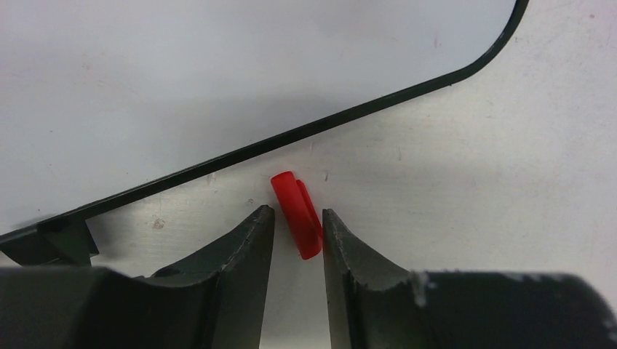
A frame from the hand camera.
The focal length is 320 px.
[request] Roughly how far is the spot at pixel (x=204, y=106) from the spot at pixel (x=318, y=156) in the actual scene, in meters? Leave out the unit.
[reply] 0.063
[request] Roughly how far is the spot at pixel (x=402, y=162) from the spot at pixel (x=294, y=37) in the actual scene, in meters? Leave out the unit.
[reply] 0.087
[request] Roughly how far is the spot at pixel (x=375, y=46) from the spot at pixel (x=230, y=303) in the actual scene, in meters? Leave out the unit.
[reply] 0.091
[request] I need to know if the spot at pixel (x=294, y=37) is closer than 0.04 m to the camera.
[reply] No.
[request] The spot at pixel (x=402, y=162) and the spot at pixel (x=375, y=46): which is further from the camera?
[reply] spot at pixel (x=402, y=162)
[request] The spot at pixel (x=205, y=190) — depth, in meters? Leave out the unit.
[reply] 0.144
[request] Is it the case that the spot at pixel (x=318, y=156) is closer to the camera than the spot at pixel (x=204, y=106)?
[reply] No.
